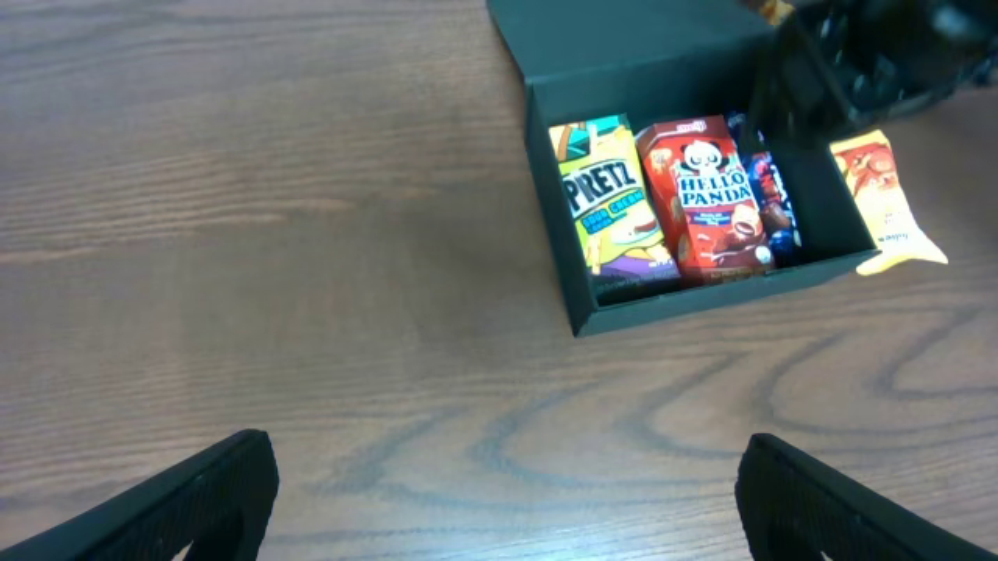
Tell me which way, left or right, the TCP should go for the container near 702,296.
right
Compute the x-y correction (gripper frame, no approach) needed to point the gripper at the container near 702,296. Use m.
right: 0.128 m, down: 0.079 m
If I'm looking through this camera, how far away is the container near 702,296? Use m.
~0.323 m
